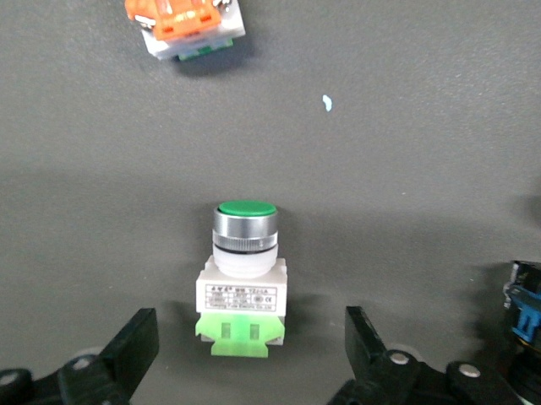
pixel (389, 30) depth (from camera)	0.138m
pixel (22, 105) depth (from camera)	0.145m
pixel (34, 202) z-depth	0.154m
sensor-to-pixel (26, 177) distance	0.152m
